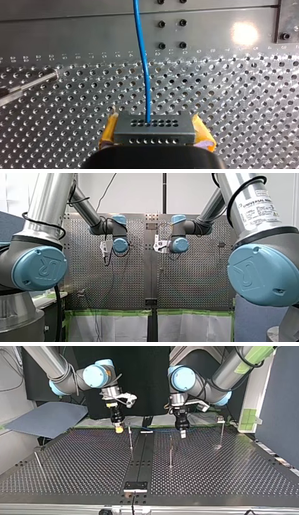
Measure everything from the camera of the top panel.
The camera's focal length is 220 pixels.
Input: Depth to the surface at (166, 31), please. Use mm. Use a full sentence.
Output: From the lens, the surface at (166, 31) is about 318 millimetres away.
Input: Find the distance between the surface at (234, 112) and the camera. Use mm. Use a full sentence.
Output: The z-distance from the camera to the surface at (234, 112) is 343 millimetres.
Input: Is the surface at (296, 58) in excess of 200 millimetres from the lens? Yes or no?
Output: Yes.
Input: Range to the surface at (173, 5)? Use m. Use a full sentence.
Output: From the viewpoint of this photo, the surface at (173, 5) is 0.309 metres away.
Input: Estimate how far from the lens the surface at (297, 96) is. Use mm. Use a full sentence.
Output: Seen from the camera, the surface at (297, 96) lies at a depth of 334 millimetres.
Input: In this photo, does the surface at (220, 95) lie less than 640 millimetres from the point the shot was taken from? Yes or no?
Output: Yes.
